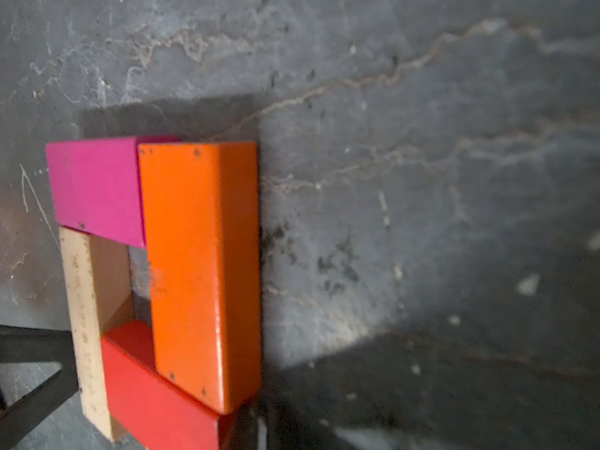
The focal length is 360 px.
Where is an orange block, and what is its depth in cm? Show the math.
Location: (197, 178)
Edge pixels: (197, 143), (203, 402)
Span in the image = √((203 − 197)² + (402 − 143)²) = 259 px
Actual span ≈ 6.1 cm
Distance = focal length × actual span / span in the image = 360 × 6.1 / 259 = 8.5 cm
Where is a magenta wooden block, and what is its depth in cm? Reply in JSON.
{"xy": [92, 168], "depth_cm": 11.1}
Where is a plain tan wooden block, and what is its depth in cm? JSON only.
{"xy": [96, 263], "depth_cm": 12.6}
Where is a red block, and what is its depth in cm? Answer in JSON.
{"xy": [172, 424], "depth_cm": 10.5}
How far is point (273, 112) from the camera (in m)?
0.084
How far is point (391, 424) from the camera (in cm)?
7.7
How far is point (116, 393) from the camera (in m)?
0.127
